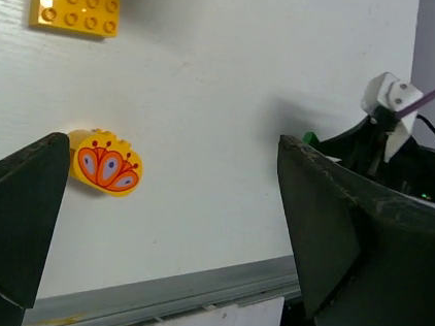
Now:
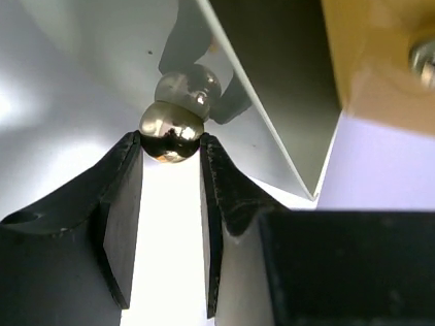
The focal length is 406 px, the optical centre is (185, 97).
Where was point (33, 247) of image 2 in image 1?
on the gripper
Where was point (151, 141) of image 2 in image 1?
moved
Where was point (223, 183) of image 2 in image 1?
on the gripper
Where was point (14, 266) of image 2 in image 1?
on the gripper
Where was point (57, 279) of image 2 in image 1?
on the gripper
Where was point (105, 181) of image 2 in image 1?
on the gripper
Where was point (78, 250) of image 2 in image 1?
on the gripper
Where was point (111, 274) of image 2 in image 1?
on the gripper
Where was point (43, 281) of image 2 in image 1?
on the gripper
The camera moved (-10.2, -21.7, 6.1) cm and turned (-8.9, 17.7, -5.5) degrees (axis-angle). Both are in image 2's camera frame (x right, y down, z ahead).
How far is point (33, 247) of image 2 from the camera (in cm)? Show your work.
In image 1: it moves with the camera, so can't triangulate
Depth ≈ 4.5 cm
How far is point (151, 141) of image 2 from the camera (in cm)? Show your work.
In image 1: it moved, so can't triangulate
Depth ≈ 14.1 cm
